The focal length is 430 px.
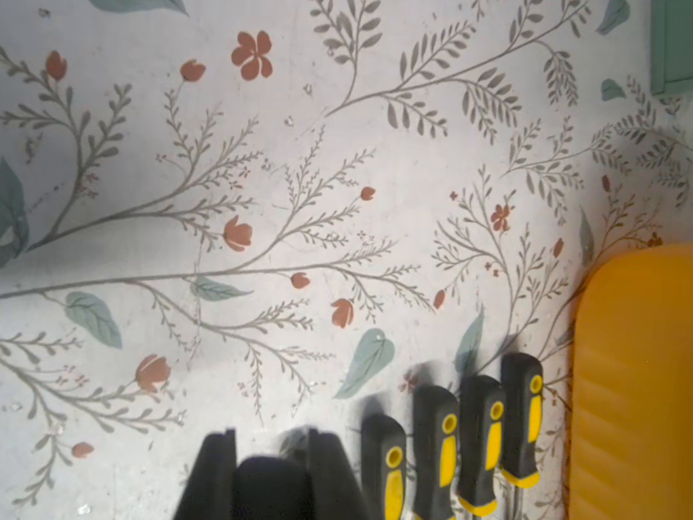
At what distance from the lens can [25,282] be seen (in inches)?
4.36

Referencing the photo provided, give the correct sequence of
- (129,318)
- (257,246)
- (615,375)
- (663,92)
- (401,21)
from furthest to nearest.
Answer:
(663,92) → (615,375) → (401,21) → (257,246) → (129,318)

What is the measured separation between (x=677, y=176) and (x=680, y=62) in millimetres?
67

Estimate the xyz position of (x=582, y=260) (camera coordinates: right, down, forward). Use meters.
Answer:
(0.122, -0.002, 0.258)

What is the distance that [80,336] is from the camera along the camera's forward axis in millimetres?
122

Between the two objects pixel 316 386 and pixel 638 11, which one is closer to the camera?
pixel 316 386

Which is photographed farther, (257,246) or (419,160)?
(419,160)

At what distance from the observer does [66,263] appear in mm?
116

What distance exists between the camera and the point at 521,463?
0.23 metres

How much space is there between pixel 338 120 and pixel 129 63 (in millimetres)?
78

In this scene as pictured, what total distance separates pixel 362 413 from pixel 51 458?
0.381 feet

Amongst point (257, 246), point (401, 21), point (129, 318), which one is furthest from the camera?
point (401, 21)

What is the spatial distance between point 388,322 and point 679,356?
0.12 metres

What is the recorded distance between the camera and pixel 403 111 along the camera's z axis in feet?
0.58

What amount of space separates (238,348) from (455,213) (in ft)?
0.37

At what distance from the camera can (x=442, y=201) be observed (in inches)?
7.75

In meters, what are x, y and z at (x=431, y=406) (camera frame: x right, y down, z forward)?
(0.033, 0.056, 0.196)

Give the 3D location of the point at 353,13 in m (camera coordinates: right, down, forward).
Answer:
(0.002, -0.088, 0.158)

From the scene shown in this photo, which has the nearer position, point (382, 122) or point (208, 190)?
point (208, 190)

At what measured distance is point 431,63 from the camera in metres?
0.18

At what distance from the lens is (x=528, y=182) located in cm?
22.6

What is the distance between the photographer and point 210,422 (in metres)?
0.15
